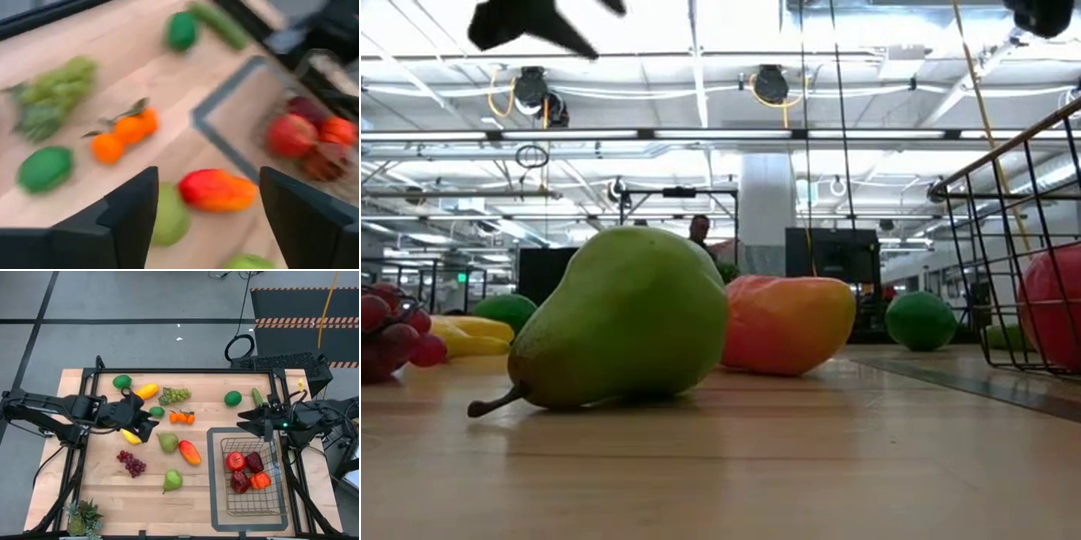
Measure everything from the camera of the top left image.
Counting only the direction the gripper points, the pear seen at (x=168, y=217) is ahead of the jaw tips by 14 cm.
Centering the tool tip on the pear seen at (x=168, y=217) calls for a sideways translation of 3 cm left.
